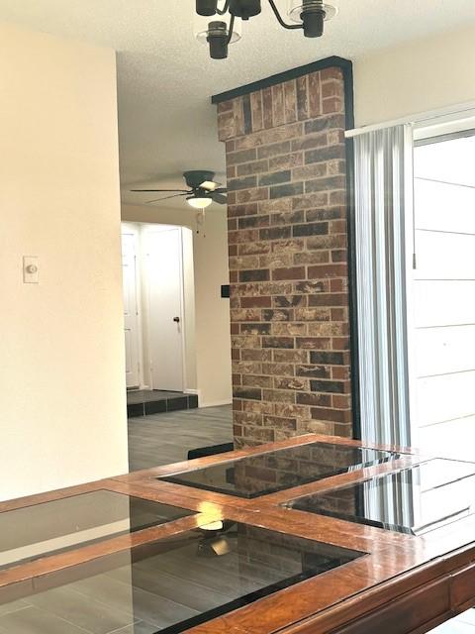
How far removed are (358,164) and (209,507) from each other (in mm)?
2861

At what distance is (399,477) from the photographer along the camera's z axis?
181cm

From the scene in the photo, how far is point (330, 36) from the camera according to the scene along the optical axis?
12.1 feet

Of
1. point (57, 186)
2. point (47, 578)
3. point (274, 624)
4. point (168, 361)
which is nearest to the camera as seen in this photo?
point (274, 624)

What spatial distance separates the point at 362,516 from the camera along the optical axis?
1.48 m

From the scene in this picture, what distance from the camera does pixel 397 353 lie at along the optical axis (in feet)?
12.9

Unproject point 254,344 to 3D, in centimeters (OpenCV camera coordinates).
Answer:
(11, 17, 452)

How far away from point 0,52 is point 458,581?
2.99m

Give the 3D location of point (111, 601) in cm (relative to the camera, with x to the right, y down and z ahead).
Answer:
(-20, 44, 113)

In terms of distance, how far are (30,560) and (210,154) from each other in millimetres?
5522

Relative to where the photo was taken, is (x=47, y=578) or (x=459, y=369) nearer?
(x=47, y=578)

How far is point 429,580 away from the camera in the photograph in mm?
1211

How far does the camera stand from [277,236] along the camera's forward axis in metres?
4.36

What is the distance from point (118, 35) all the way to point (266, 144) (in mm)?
1205

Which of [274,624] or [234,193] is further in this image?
[234,193]

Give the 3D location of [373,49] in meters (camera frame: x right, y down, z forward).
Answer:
(0.73, -1.43, 3.92)

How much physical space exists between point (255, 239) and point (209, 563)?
3348 mm

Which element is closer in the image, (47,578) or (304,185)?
(47,578)

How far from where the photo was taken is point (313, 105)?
4.16 meters

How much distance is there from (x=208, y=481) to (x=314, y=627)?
0.85 metres

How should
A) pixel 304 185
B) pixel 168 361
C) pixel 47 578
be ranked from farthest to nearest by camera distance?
pixel 168 361 → pixel 304 185 → pixel 47 578

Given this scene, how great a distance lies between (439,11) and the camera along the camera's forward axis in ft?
11.2

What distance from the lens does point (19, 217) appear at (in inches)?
132
